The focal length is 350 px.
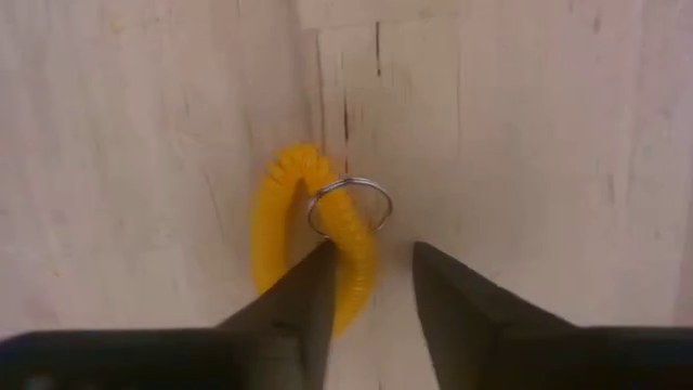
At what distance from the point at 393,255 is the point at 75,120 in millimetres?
103

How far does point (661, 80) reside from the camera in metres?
0.096

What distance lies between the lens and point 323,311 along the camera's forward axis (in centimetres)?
7.7

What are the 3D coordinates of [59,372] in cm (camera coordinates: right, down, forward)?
(-2.9, 1.8, 3.6)

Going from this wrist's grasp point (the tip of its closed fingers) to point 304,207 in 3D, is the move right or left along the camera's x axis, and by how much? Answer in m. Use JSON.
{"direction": "left", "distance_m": 0.022}

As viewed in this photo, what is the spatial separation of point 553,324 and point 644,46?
84mm

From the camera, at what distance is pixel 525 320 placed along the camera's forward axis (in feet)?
0.204

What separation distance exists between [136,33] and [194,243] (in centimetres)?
6.3

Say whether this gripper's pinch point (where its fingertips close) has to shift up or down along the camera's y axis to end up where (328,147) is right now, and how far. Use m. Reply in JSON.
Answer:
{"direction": "up", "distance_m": 0.033}

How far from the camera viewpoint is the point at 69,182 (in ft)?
0.351

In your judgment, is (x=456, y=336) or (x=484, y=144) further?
(x=484, y=144)

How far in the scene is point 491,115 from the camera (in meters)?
0.099

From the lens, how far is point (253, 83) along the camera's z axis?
0.099 meters

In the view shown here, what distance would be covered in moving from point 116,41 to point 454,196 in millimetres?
106

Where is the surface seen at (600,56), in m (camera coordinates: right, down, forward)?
(0.071, -0.039, 0.095)

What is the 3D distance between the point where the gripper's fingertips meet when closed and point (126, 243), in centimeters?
8.0

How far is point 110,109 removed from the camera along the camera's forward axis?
0.334ft

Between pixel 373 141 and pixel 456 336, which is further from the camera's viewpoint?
pixel 373 141

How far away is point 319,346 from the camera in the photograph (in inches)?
2.90

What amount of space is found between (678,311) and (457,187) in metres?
0.084

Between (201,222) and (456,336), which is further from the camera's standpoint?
(201,222)

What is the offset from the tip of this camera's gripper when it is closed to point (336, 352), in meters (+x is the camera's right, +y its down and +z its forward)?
(-0.013, 0.034, 0.008)

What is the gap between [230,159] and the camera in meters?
0.104

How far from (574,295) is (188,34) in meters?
0.140

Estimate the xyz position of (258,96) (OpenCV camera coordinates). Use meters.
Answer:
(-0.024, -0.029, 0.100)
